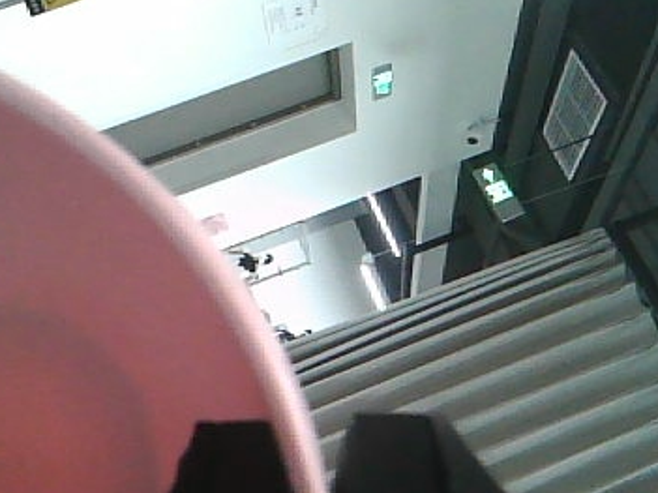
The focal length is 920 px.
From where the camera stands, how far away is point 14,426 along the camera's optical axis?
15.4 centimetres

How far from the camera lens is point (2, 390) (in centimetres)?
15.3

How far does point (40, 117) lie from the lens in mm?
103

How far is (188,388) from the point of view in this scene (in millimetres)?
145

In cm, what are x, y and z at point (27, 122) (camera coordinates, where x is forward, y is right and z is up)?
(11.7, -3.8, 1.6)

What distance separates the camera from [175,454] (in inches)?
5.93

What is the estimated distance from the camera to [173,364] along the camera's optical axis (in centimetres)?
14.5

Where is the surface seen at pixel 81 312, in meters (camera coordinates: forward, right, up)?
(0.148, -0.040, -0.011)

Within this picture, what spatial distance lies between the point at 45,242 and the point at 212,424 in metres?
0.048

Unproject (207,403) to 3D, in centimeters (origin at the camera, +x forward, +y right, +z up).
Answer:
(14.3, -1.9, -2.4)

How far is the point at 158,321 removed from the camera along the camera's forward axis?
0.465 ft

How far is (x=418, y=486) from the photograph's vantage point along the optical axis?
9.9 centimetres

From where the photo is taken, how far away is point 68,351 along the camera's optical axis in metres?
0.152
